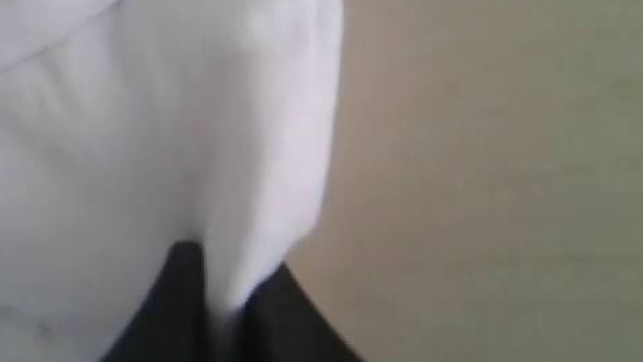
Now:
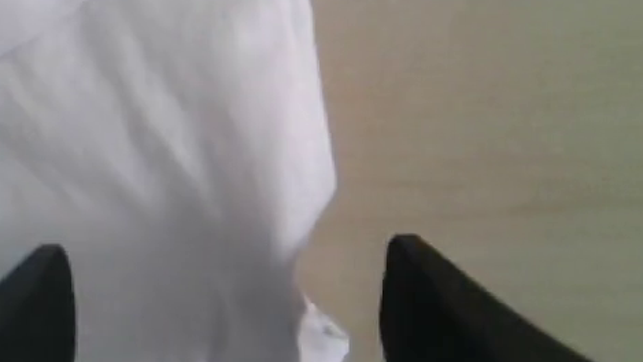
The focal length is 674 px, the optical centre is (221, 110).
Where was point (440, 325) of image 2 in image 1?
on the gripper
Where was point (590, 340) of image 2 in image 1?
out of view
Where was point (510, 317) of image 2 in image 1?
on the gripper
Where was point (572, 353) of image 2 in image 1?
on the gripper
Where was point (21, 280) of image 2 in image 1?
on the gripper
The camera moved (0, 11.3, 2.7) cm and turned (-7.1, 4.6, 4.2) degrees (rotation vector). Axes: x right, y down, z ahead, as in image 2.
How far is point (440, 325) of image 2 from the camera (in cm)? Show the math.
Match in image 1: it moves with the camera, so can't triangulate
Estimated depth: about 9.3 cm
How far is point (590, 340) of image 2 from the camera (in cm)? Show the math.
Match in image 1: out of view, so can't triangulate
Estimated depth: about 13.1 cm
